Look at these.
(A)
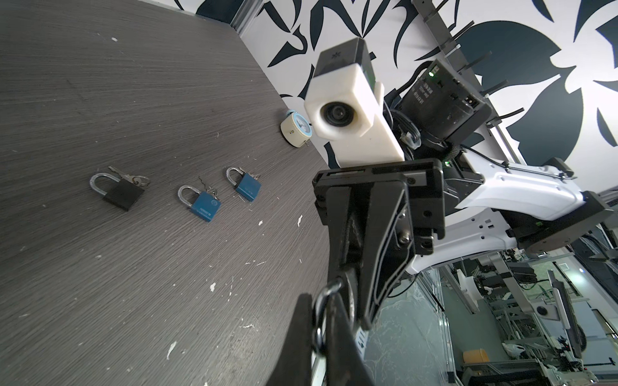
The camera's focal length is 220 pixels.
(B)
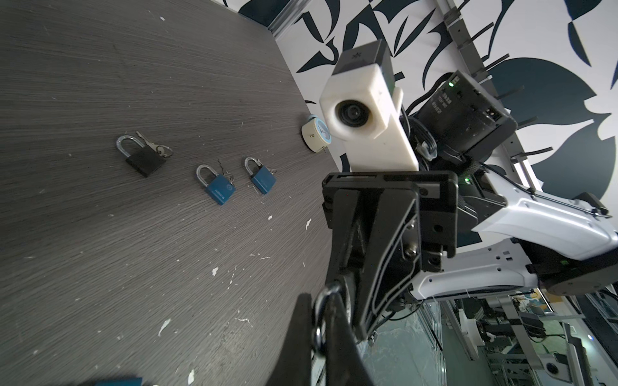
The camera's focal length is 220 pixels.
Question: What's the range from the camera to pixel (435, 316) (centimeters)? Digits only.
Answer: 94.9

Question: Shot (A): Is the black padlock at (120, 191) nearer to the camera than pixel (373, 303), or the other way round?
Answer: pixel (373, 303)

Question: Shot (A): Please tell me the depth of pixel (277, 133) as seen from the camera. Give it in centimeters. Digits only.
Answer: 60.5

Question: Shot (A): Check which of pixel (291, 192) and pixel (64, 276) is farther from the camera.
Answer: pixel (291, 192)

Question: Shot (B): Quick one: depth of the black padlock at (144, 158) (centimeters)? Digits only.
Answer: 27.2

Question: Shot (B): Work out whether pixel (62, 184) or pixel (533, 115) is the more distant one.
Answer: pixel (533, 115)

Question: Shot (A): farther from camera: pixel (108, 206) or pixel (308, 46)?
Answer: pixel (308, 46)

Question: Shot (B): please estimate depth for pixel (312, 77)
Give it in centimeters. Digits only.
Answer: 76.2

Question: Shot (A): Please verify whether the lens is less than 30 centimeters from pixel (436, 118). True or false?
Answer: True

